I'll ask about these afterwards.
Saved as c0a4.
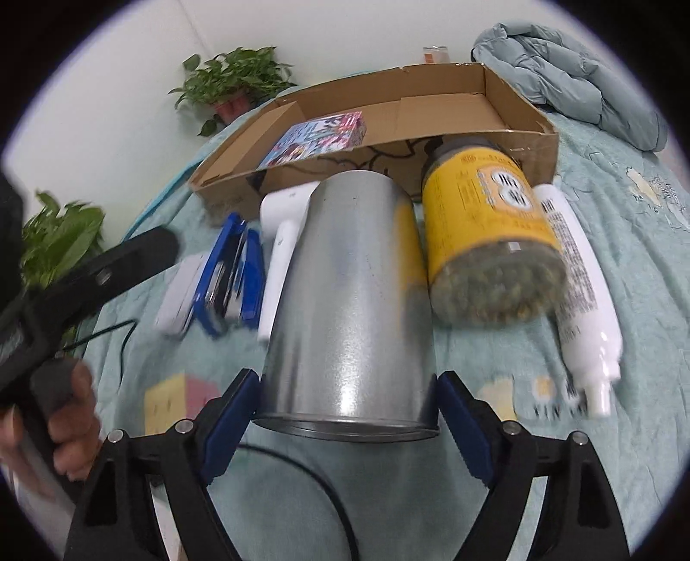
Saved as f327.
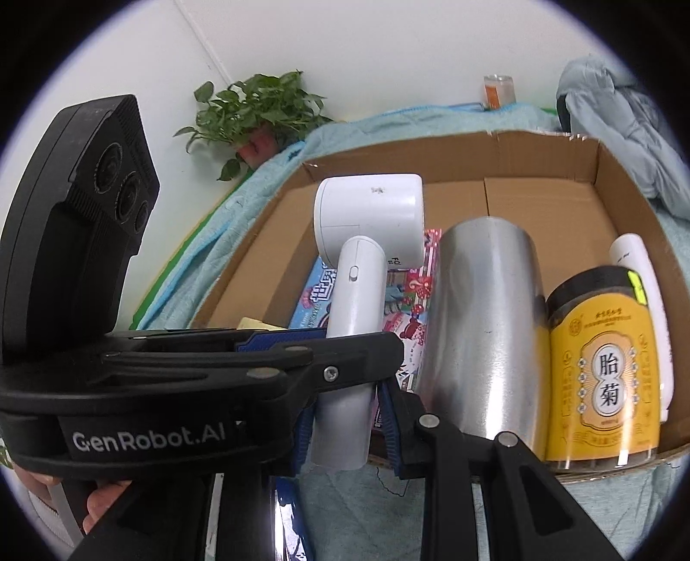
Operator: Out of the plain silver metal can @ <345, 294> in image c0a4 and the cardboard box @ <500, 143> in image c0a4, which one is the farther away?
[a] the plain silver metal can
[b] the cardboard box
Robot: [b] the cardboard box
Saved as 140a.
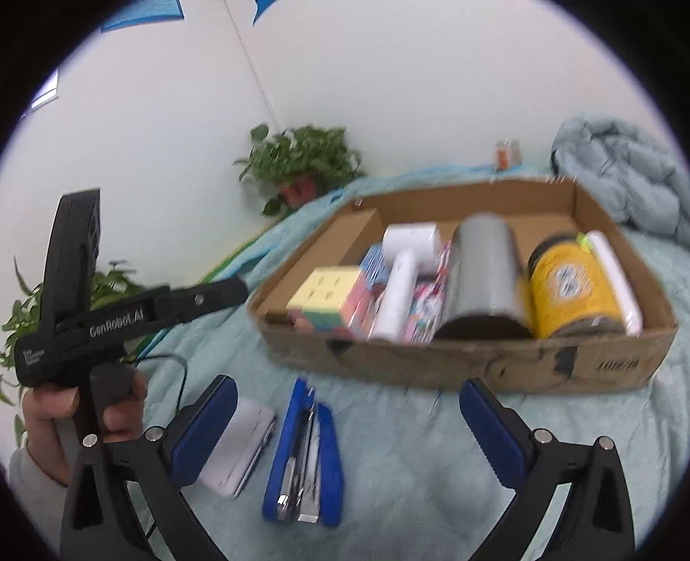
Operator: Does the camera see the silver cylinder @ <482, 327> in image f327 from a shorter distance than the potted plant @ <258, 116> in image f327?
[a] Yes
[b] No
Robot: [a] Yes
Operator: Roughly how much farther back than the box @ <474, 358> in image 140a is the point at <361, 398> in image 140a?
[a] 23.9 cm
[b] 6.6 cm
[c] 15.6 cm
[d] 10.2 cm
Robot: [b] 6.6 cm
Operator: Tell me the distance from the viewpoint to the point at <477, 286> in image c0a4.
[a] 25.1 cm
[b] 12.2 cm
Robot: [b] 12.2 cm
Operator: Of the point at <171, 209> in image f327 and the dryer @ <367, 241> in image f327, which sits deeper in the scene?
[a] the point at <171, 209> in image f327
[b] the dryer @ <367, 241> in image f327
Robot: [a] the point at <171, 209> in image f327
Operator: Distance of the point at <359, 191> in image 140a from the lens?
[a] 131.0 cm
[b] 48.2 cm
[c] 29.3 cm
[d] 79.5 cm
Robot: [d] 79.5 cm
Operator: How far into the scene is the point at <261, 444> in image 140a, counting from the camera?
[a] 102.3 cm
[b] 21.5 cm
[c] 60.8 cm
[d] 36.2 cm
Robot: [b] 21.5 cm
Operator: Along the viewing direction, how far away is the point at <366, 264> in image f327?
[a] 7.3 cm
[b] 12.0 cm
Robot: [b] 12.0 cm
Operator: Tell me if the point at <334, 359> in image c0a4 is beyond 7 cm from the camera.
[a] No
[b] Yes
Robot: [b] Yes
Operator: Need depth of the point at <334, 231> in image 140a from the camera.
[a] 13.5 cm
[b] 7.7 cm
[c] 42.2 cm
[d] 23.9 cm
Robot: [c] 42.2 cm
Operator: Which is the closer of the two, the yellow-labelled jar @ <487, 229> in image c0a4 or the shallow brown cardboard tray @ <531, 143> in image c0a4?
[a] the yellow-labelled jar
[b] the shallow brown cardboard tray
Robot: [a] the yellow-labelled jar
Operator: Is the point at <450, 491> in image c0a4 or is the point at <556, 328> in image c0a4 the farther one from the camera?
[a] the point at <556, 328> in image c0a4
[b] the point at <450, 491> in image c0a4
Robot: [a] the point at <556, 328> in image c0a4
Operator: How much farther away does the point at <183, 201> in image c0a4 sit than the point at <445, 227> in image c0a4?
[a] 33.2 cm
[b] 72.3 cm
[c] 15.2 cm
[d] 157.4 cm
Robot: [a] 33.2 cm
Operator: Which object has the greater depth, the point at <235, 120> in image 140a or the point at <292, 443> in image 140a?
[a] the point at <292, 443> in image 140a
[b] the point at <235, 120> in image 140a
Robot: [b] the point at <235, 120> in image 140a
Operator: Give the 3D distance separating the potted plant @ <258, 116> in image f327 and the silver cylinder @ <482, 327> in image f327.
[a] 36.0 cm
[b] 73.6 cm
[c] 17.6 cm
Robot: [b] 73.6 cm
